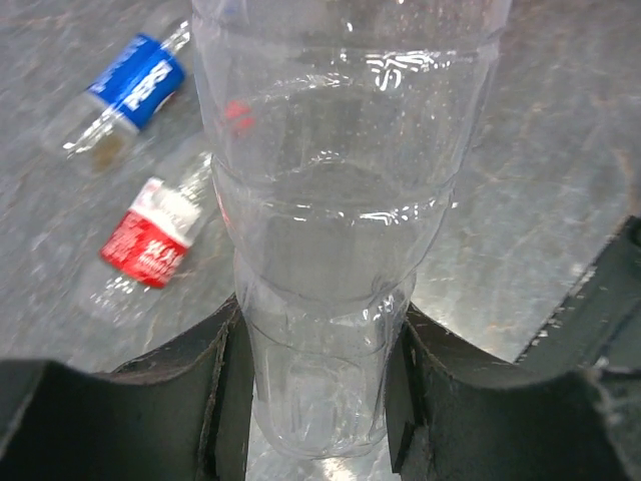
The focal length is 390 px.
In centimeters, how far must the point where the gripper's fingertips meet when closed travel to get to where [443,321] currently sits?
27.7

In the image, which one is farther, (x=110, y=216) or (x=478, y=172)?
(x=478, y=172)

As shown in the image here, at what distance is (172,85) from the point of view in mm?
388

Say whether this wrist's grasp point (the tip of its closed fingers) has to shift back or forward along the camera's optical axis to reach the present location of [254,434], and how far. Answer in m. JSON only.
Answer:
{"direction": "forward", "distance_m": 0.212}

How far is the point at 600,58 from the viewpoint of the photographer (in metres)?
0.47

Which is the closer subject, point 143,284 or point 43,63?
point 143,284

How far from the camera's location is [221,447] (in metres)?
0.09

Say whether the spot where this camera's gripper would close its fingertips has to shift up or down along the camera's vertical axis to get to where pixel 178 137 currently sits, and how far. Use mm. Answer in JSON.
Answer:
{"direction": "up", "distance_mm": 129}

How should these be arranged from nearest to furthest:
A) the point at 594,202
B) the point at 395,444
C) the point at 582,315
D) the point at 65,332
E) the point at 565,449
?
the point at 565,449 → the point at 395,444 → the point at 65,332 → the point at 582,315 → the point at 594,202

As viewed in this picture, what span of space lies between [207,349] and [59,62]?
476 mm

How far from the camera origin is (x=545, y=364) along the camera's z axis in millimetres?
389

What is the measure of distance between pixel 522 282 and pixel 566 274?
5.0 cm

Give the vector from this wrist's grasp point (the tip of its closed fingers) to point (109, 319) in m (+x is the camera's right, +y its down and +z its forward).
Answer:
(-0.178, 0.045, 0.174)

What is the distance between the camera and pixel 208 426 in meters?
0.07

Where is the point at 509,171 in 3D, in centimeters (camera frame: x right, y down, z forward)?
(20.0, -7.7, 42.8)

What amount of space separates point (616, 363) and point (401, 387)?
1.323 feet

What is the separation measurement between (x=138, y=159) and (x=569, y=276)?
1.530 ft

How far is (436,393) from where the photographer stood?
0.07 m

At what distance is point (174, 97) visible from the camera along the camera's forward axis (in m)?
0.42

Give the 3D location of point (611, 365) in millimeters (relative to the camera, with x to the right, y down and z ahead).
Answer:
(287, 125, 391)

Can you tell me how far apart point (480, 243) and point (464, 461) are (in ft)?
1.23

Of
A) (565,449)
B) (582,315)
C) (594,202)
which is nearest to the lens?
(565,449)

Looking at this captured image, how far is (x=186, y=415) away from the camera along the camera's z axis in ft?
0.20

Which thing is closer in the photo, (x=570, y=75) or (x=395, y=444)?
(x=395, y=444)

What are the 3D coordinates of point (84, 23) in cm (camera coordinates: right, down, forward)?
(-26.8, -24.2, 43.0)

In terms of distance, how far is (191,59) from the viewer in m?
0.40

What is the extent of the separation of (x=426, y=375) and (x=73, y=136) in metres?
0.39
